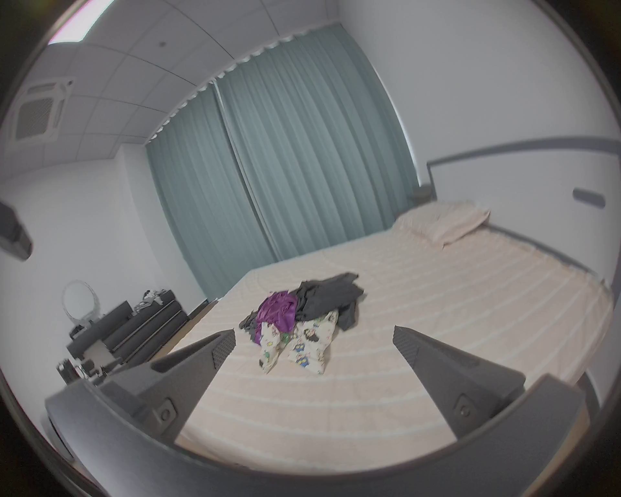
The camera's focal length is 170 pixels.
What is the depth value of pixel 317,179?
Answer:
about 1.64 meters
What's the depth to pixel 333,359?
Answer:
about 0.44 meters
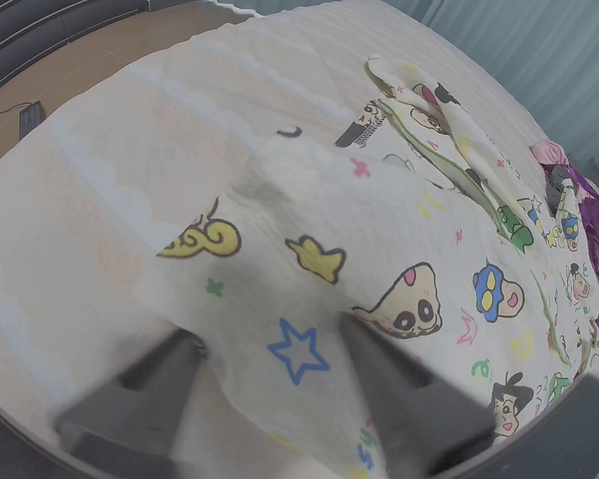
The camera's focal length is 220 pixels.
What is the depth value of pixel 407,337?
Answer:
about 0.09 meters
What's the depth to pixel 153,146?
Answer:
about 0.10 meters
